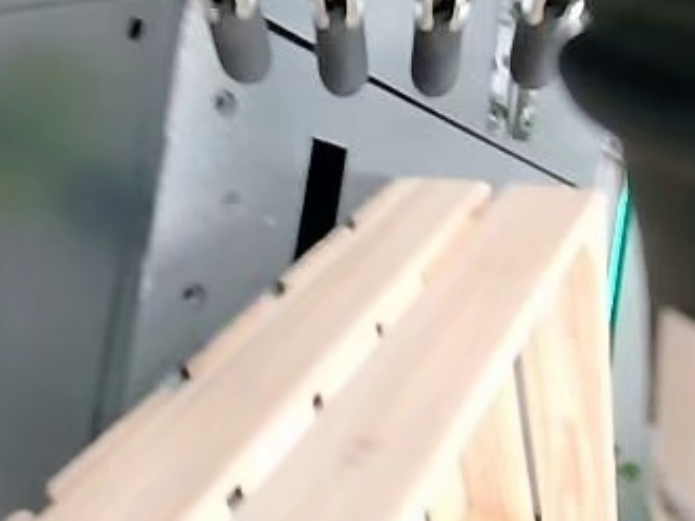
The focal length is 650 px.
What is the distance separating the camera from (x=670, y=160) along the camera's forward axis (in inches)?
2.34

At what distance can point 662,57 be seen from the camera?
0.06 metres

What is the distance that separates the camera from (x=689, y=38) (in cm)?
5.4

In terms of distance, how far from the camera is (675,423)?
0.266 ft

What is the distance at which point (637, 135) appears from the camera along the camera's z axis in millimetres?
62

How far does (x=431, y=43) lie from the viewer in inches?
6.77

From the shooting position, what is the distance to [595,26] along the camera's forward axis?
6.4cm

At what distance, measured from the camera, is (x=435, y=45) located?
0.17 metres

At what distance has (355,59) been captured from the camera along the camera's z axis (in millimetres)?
190
